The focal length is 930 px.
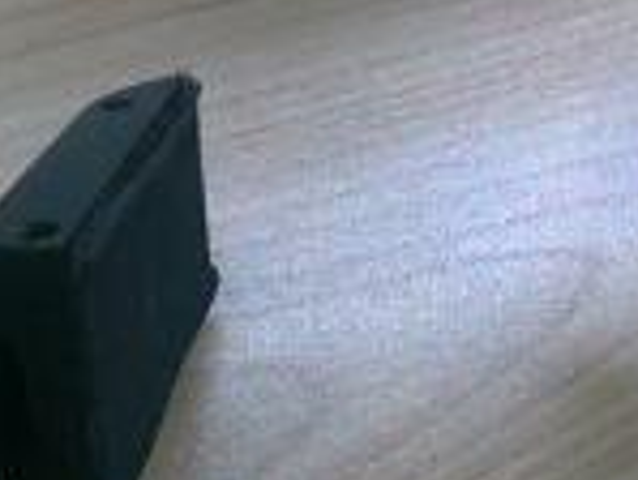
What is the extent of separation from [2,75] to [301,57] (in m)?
0.040

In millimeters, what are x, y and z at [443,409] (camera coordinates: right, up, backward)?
(15, -20, -112)

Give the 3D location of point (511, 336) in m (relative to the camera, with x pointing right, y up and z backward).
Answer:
(0.024, -0.012, -0.116)

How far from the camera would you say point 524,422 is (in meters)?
0.112

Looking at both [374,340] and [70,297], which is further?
[374,340]

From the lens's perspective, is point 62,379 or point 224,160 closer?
point 62,379

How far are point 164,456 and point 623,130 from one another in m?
0.076

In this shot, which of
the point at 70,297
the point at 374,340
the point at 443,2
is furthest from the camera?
the point at 443,2

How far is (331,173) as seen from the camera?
0.124 m

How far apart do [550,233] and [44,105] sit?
68mm

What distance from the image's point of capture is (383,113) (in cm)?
12.8

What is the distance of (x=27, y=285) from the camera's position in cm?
7.2

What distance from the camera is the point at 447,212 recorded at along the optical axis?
0.403 feet

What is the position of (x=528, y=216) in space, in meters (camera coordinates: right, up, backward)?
(0.028, 0.003, -0.123)

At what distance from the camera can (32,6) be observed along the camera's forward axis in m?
0.130

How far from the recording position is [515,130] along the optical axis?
0.422 feet

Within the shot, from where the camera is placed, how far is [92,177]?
80mm

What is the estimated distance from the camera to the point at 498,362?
0.115m

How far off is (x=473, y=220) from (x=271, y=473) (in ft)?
0.135

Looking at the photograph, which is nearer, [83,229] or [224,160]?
[83,229]

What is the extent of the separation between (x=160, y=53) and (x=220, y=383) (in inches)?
1.84

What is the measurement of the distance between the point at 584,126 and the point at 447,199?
0.080 ft

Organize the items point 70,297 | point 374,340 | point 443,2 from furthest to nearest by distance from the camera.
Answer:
point 443,2, point 374,340, point 70,297
